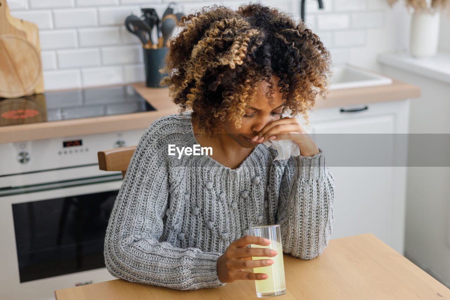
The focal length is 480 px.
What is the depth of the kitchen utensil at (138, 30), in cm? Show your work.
Opposite edges: (126, 17), (149, 39)
Real size ≈ 14.7 cm
Size in pixels = √((149 − 126)² + (39 − 17)²) = 32 px
Depth = focal length × real size / size in pixels = 480 × 14.7 / 32 = 220.5 cm
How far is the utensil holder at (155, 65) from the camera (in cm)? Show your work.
Opposite edges: (156, 48), (157, 87)
Real size ≈ 18.2 cm
Size in pixels = √((157 − 156)² + (87 − 48)²) = 39 px
Depth = focal length × real size / size in pixels = 480 × 18.2 / 39 = 224.0 cm
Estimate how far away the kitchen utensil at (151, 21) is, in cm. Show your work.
Opposite edges: (143, 8), (159, 38)
Real size ≈ 15.7 cm
Size in pixels = √((159 − 143)² + (38 − 8)²) = 34 px
Depth = focal length × real size / size in pixels = 480 × 15.7 / 34 = 221.6 cm
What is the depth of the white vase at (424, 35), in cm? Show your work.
Opposite edges: (426, 12), (422, 57)
Real size ≈ 23.9 cm
Size in pixels = √((426 − 422)² + (57 − 12)²) = 45 px
Depth = focal length × real size / size in pixels = 480 × 23.9 / 45 = 254.9 cm
